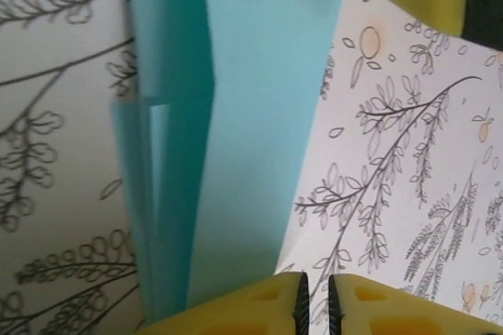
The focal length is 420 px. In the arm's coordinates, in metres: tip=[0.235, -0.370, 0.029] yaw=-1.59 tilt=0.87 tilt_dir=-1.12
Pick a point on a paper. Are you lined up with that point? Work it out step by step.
Paper: at (450, 148)
Spot straight below the gripper: (279, 275)
Offset right in the image: about 0.087 m
Offset up in the image: about 0.023 m
Image right, in the arm's axes = (cos(yaw), sin(yaw)) = (cos(-1.59), sin(-1.59)) = (-0.019, -1.000)
Image up, in the arm's axes = (-sin(yaw), cos(yaw)) = (1.000, -0.019)
Move = offset right * image right + offset up * image up = 0.087 * (-0.019, -1.000) + 0.023 * (1.000, -0.019) = (0.021, -0.087) m
New position = tip + move = (0.235, -0.370) + (0.021, -0.087) = (0.256, -0.457) m
Length of the move = sqrt(0.021^2 + (-0.087)^2) = 0.089 m
Lined up (within 0.02 m)? 0.089 >= 0.02, so no
